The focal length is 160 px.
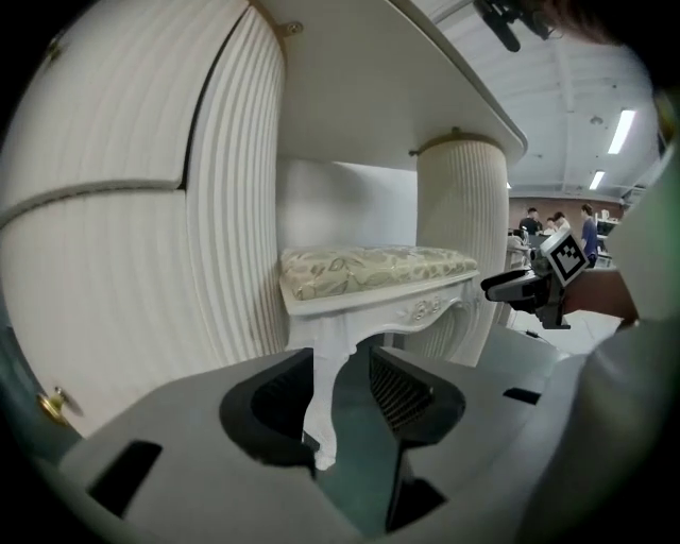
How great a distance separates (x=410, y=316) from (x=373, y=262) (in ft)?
0.306

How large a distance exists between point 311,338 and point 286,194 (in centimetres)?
57.9

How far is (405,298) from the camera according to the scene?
177mm

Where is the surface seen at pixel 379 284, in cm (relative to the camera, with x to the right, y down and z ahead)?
(4.0, 1.3, 15.7)

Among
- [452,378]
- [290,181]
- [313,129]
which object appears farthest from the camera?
[290,181]

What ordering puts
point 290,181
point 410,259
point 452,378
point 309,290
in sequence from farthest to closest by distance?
1. point 290,181
2. point 410,259
3. point 309,290
4. point 452,378

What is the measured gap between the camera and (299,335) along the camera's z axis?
0.138 m

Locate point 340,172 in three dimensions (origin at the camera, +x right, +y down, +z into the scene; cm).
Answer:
(0.1, -41.1, 60.9)

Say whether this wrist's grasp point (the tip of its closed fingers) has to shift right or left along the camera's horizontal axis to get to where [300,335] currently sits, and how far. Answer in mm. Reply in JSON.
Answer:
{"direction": "left", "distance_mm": 44}

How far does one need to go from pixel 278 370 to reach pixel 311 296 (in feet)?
0.226

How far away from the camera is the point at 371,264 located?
6.13 inches

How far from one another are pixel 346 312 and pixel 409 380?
0.094 m

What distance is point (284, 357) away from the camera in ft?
0.279

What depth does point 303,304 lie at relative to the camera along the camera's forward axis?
0.126 m

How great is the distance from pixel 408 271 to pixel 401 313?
5.3 cm

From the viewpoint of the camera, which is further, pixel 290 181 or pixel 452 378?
pixel 290 181

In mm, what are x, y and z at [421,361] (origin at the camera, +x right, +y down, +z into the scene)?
(40, 45, 69)

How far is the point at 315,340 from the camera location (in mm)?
140

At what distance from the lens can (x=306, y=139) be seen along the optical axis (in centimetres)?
40.7

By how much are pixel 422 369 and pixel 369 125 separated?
51.6 centimetres

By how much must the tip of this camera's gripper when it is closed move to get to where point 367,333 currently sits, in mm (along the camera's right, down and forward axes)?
(21, 15, 57)

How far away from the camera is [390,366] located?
0.073m

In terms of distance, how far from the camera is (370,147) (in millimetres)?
452

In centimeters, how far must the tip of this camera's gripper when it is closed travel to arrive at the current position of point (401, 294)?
8.5

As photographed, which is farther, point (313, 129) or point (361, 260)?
point (313, 129)

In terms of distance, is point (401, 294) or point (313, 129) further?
point (313, 129)

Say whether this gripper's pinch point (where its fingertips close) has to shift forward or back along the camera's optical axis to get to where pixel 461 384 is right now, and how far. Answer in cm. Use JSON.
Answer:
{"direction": "back", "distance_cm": 6.5}
